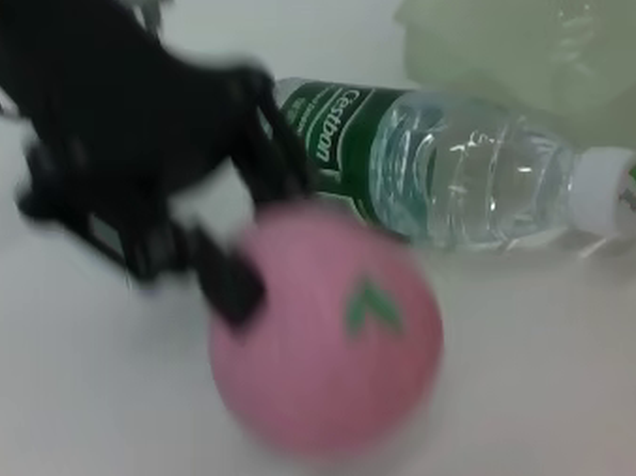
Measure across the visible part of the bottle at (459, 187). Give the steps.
Physical size ≈ 6.0 cm
Opposite edges: (454, 246), (467, 96)
Size in the image = √((467 − 454)² + (246 − 96)²) = 151 px
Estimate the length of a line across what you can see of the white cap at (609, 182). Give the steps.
Physical size ≈ 3.2 cm
Opposite edges: (609, 147), (609, 238)
Size in the image = 238 − 147 = 91 px
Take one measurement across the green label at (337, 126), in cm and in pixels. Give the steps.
Physical size ≈ 4.9 cm
Opposite edges: (324, 195), (346, 85)
Size in the image = √((346 − 324)² + (195 − 85)²) = 112 px
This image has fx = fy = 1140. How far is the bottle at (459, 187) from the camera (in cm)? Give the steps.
Distance = focal length × physical size ÷ size in the image = 1140 × 6.0 ÷ 151 = 45.3 cm
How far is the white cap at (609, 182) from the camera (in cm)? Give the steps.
Distance = focal length × physical size ÷ size in the image = 1140 × 3.2 ÷ 91 = 40.1 cm
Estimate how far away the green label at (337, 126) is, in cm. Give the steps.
Distance = focal length × physical size ÷ size in the image = 1140 × 4.9 ÷ 112 = 49.9 cm
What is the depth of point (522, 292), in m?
0.432
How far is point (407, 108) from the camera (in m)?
0.458
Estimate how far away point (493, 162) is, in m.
0.432
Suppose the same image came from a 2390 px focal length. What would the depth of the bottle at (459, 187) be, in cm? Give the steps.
Distance = focal length × physical size ÷ size in the image = 2390 × 6.0 ÷ 151 = 95.0 cm
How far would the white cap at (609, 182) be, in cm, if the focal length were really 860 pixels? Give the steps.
Distance = focal length × physical size ÷ size in the image = 860 × 3.2 ÷ 91 = 30.2 cm
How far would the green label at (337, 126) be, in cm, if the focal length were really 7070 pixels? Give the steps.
Distance = focal length × physical size ÷ size in the image = 7070 × 4.9 ÷ 112 = 309.3 cm
